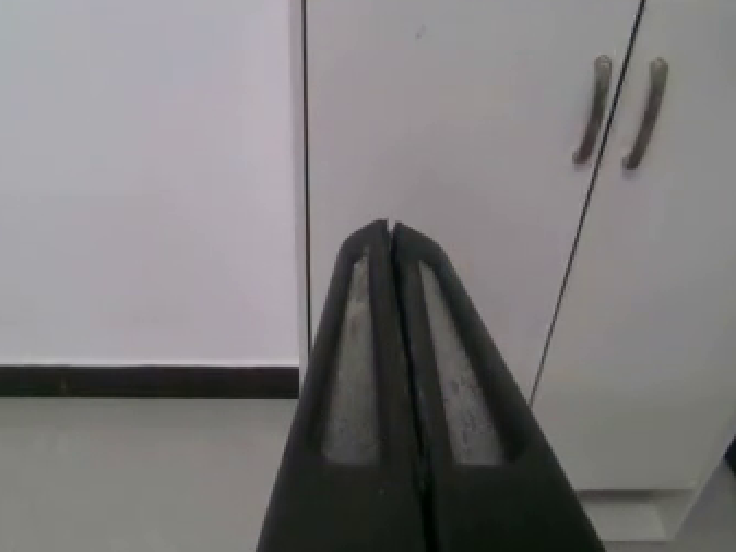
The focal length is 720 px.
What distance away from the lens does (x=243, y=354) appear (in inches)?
43.86

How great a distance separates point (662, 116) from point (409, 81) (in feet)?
0.68

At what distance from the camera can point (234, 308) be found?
1053mm

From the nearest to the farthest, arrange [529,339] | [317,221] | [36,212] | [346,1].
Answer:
[346,1] < [317,221] < [529,339] < [36,212]

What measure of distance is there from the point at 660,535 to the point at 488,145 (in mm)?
711

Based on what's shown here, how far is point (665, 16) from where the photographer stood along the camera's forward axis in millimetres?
523

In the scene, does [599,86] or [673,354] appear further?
[673,354]

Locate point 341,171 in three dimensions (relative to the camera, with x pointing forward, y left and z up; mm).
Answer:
(582, 23, 85)

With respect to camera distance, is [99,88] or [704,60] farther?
[99,88]

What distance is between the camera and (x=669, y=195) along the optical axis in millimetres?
628

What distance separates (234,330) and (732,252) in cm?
68.3

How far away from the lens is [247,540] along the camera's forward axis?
987 mm

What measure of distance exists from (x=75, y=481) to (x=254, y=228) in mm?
469

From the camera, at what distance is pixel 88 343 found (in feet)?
3.54

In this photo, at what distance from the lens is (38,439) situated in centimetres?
107.9

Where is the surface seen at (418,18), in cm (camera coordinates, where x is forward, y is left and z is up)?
(50.8, -3.4, 18.2)

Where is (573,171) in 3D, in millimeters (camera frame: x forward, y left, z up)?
(605, -169, 87)

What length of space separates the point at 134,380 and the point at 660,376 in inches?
30.26

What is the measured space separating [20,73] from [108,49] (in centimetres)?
10.8

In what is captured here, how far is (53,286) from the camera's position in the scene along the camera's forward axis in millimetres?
1003

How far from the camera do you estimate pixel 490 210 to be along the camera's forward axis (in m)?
0.62

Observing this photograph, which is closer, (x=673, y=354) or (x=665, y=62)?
(x=665, y=62)

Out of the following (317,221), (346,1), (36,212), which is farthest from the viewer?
(36,212)
